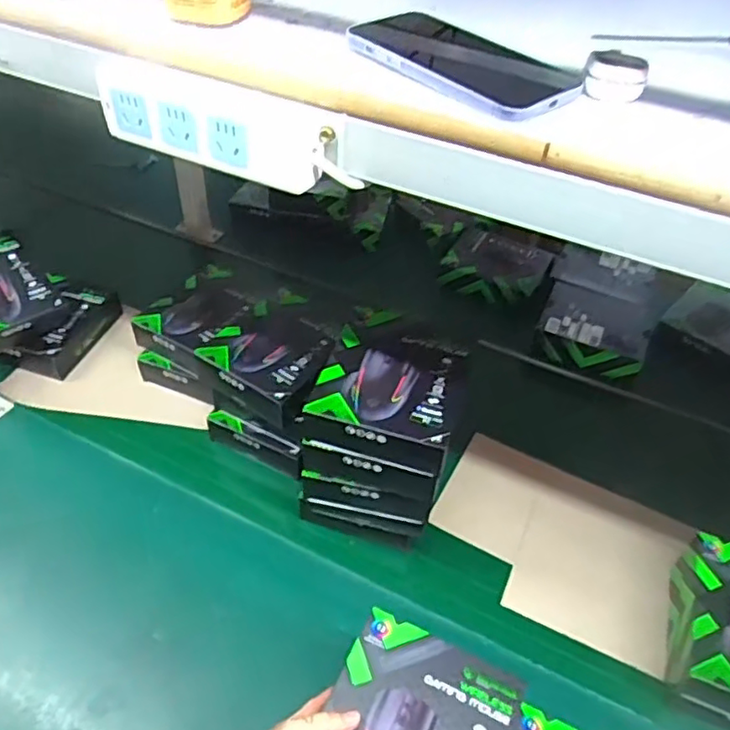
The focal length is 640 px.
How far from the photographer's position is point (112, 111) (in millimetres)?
467

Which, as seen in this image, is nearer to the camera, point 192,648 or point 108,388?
point 192,648

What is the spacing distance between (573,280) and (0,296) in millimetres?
962

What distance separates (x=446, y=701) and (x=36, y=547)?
55.4cm

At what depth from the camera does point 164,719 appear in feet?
2.280

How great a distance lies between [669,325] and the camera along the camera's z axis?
43.77 inches

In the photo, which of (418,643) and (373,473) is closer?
(418,643)

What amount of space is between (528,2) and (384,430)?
0.686m

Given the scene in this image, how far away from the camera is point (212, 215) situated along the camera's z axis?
1.283 m

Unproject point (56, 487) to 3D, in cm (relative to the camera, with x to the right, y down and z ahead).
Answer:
(-42.5, 17.0, 88.1)

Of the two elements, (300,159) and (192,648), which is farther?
(192,648)

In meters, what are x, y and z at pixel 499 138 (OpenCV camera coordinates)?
(0.081, -0.136, 0.382)

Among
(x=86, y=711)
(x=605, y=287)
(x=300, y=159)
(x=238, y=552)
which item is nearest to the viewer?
(x=300, y=159)

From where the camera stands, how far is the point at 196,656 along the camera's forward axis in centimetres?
73.6

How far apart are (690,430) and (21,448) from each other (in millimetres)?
1073

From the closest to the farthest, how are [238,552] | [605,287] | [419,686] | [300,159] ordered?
[300,159] → [419,686] → [238,552] → [605,287]

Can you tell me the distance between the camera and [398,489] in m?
0.725

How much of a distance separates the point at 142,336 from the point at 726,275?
837mm

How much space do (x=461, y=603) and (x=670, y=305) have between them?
0.636m

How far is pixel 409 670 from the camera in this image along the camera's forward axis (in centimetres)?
58.2

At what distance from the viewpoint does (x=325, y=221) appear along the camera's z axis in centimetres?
125.9

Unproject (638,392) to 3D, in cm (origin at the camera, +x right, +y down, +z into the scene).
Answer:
(47.9, 4.8, 111.9)

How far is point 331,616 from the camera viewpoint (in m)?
0.764
